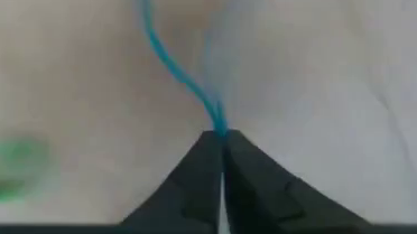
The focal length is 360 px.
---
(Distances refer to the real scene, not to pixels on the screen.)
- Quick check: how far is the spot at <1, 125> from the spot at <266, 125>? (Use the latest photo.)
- 3.3 in
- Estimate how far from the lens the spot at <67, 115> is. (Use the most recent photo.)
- 4.3 in
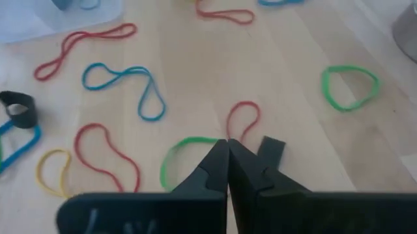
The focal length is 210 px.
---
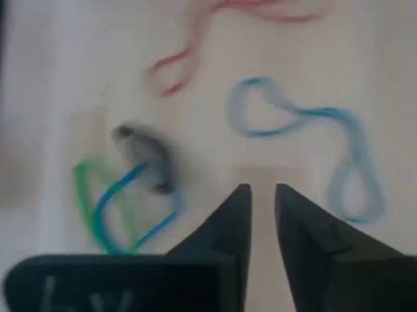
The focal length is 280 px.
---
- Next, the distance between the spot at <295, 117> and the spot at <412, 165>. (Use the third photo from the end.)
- 1.9 in
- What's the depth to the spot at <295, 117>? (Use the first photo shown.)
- 4.7 in
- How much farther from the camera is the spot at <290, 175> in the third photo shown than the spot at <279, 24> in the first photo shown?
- 2.9 in
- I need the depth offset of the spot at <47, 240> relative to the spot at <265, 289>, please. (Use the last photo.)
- 1.2 in
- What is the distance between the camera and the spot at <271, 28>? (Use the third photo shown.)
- 7.7 in
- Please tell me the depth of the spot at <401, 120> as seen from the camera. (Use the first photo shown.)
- 4.9 in
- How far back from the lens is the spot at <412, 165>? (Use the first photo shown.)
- 5.2 in
